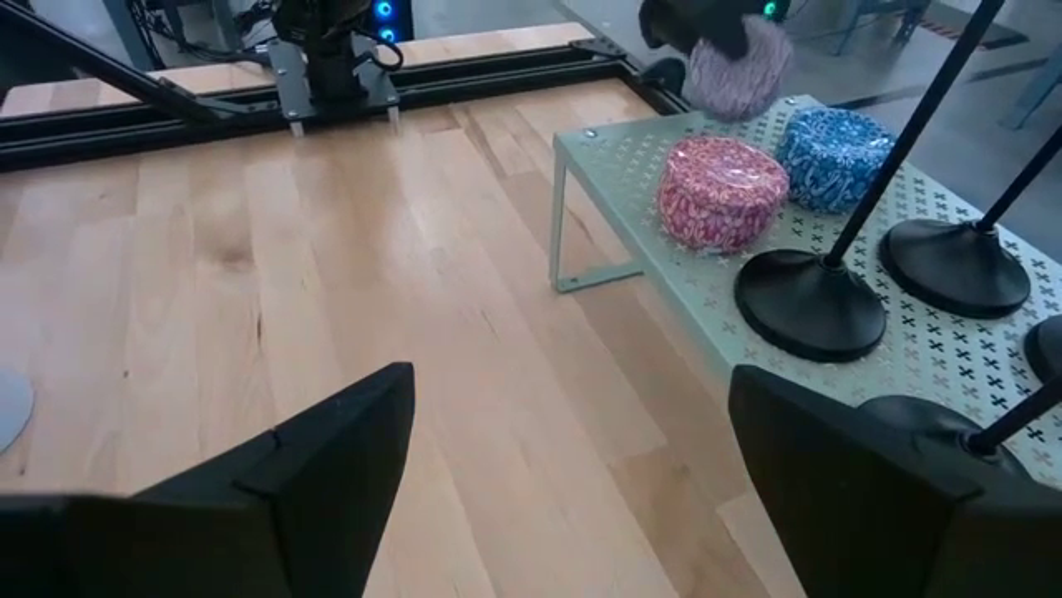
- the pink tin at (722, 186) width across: 5.8cm
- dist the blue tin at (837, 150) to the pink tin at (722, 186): 8.6cm
